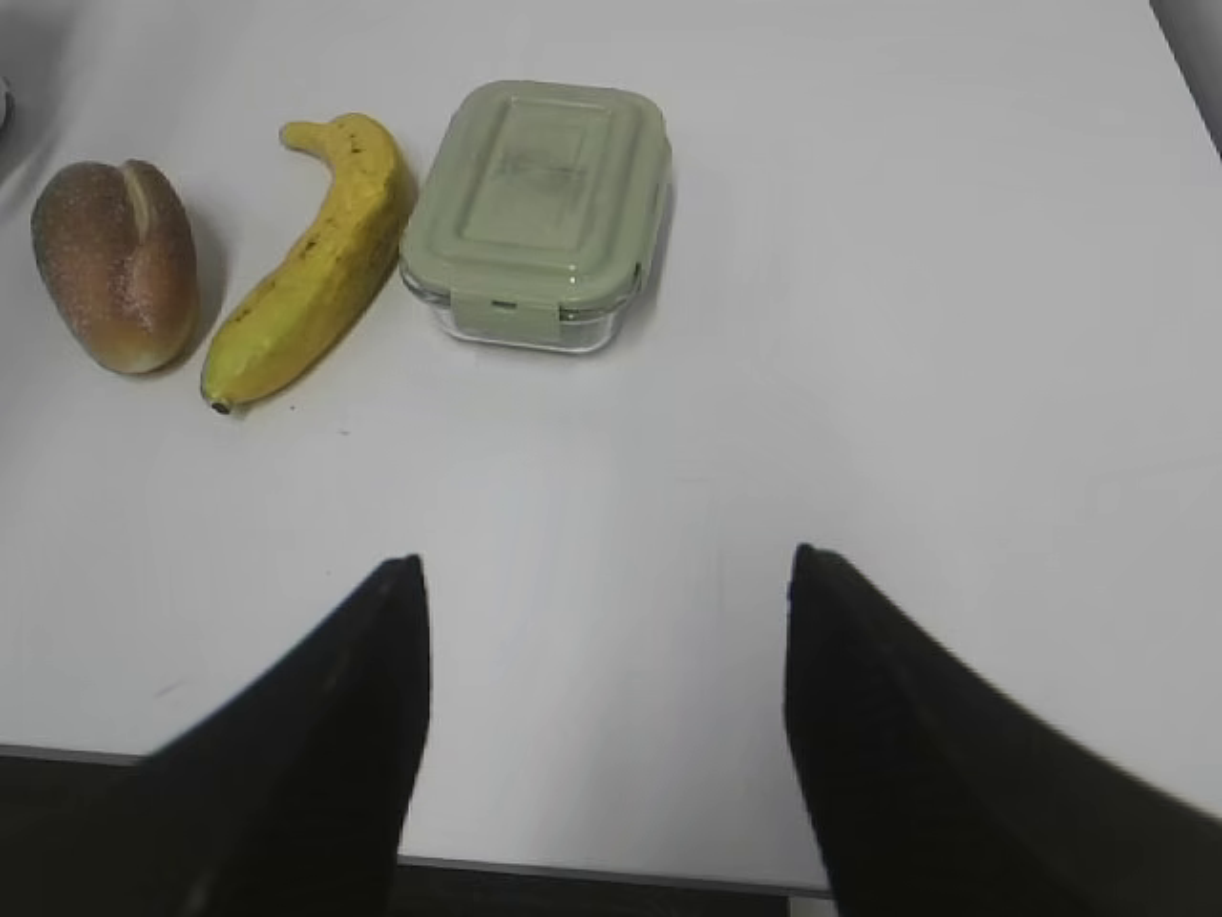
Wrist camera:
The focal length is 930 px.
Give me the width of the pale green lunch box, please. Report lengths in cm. 10.5 centimetres
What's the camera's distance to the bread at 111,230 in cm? 40.4 centimetres
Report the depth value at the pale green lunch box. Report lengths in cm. 39.2 centimetres
